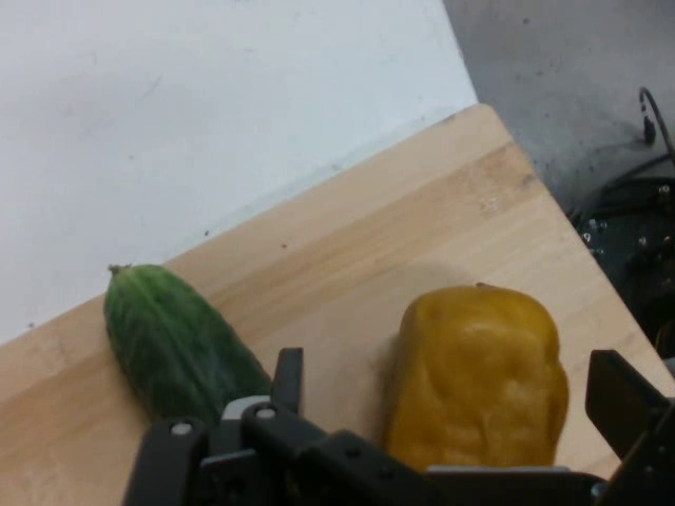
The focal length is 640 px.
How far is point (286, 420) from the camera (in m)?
0.125
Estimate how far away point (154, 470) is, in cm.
10.6
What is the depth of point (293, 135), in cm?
27.8
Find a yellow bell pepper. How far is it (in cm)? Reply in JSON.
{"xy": [481, 380], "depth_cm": 19.2}
